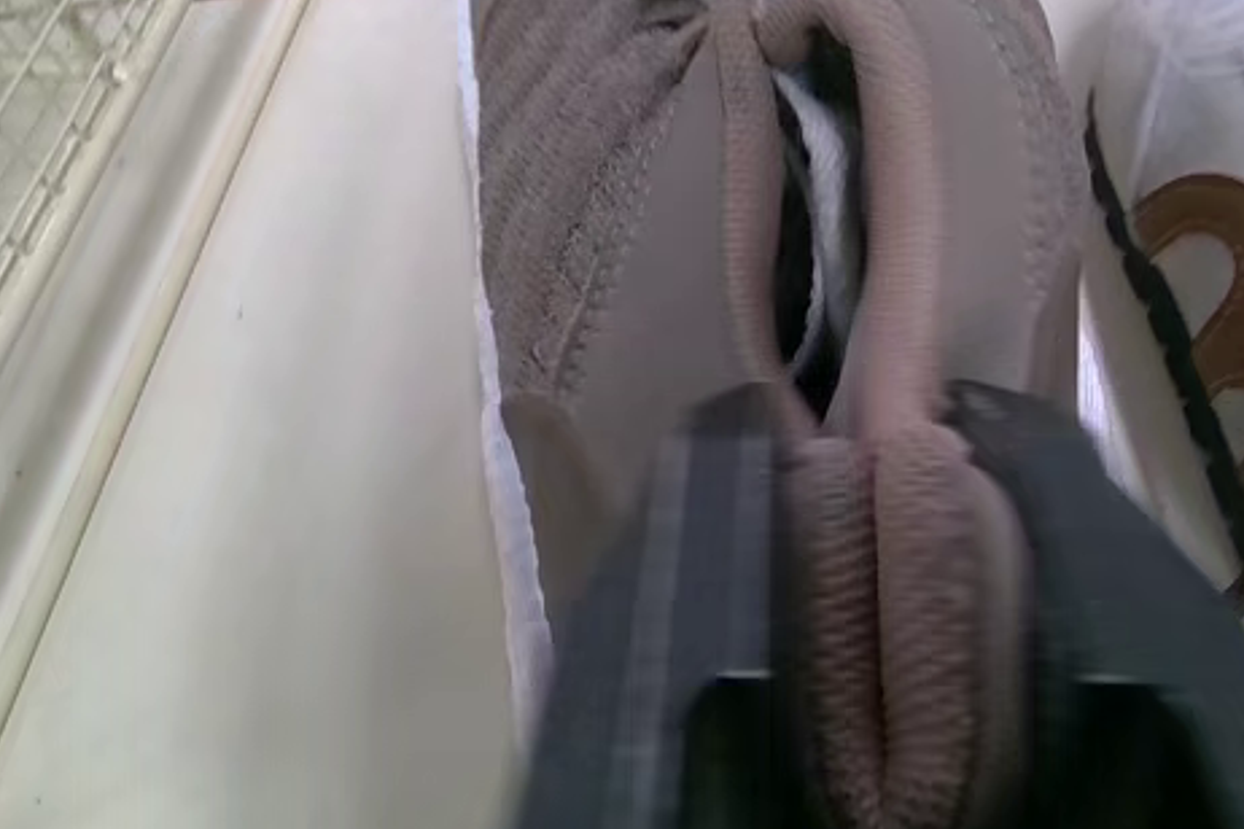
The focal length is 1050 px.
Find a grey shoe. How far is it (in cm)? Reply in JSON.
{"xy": [768, 114], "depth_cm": 10.7}
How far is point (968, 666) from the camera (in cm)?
6.8
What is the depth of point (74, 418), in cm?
18.5
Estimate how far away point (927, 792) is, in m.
0.07
